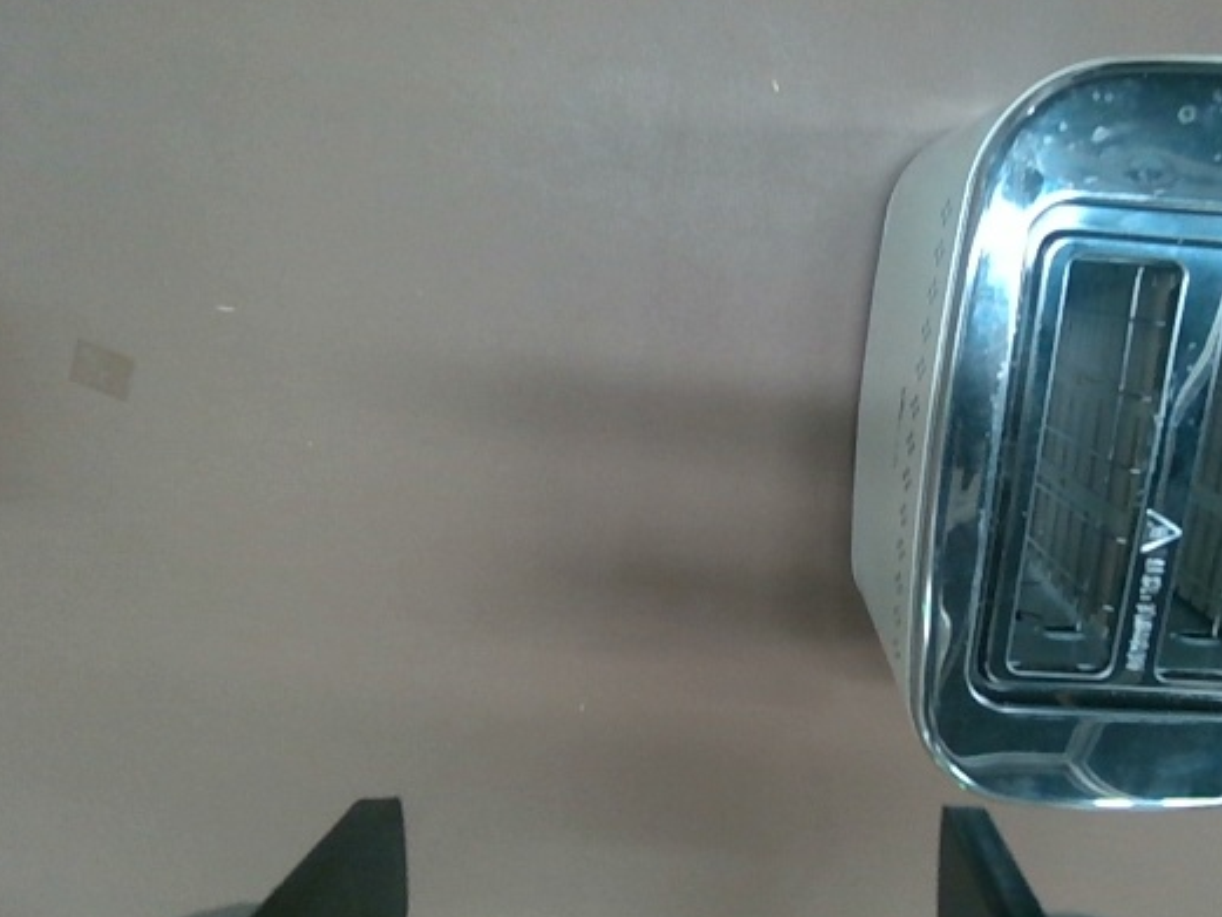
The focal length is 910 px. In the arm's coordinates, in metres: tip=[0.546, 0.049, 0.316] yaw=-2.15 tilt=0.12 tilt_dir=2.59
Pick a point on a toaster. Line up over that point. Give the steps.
Toaster: at (1166, 566)
Spot straight below the gripper: (711, 467)
Gap right in the picture ~ 0.154 m
Gap up in the picture ~ 0.002 m
Picture right, in the arm's axes = (cos(yaw), sin(yaw)) = (cos(-2.15), sin(-2.15)) = (-0.547, -0.837)
Picture up, in the arm's axes = (-sin(yaw), cos(yaw)) = (0.837, -0.547)
Move = gap right * picture right + gap up * picture up = 0.154 * (-0.547, -0.837) + 0.002 * (0.837, -0.547) = (-0.083, -0.130) m
New position = tip + move = (0.546, 0.049) + (-0.083, -0.130) = (0.463, -0.081) m
Length of the move = sqrt((-0.083)**2 + (-0.130)**2) = 0.154 m
Lined up to begin with (within 0.02 m)? 0.154 >= 0.02, so no
